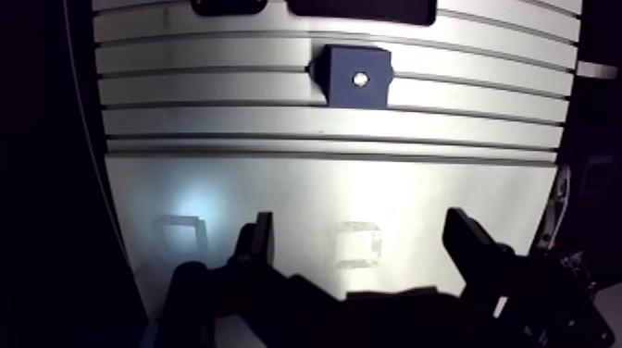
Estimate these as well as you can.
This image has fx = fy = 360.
Of pixel (167, 57) and pixel (399, 180), the one farther from the camera is pixel (399, 180).
The photo places pixel (396, 46) at a depth of 460 mm.
Of pixel (452, 267) and pixel (538, 53), the more distant from the viewpoint is pixel (452, 267).
In camera coordinates, pixel (542, 189) has a depth of 545 mm.
Pixel (448, 193) has a depth from the camera of 550 mm.
The Euclidean distance from pixel (452, 267) to pixel (538, 53) measures 421 mm.
The straight-line distance between pixel (399, 180) and pixel (167, 57) is 394 mm.
